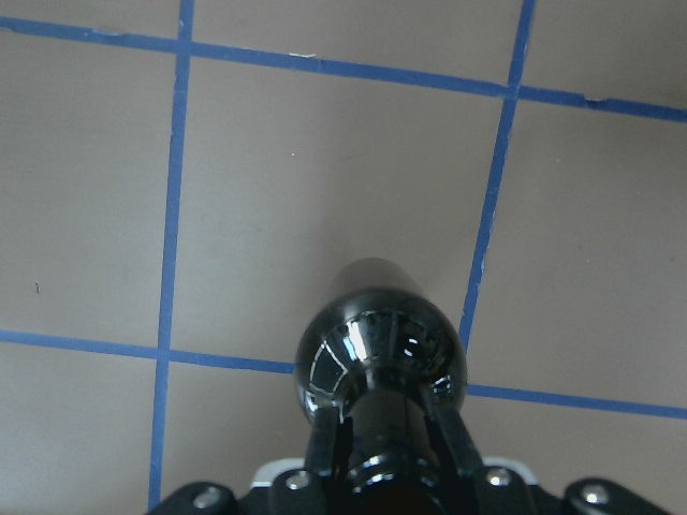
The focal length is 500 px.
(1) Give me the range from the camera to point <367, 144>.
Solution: 0.373 meters from the camera.
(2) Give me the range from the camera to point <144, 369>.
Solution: 0.409 meters from the camera.
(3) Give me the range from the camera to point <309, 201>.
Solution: 0.381 meters from the camera.
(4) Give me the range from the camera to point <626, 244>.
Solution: 0.391 meters from the camera.
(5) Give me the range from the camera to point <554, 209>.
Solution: 0.384 meters from the camera.
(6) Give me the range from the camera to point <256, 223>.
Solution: 0.385 meters from the camera.
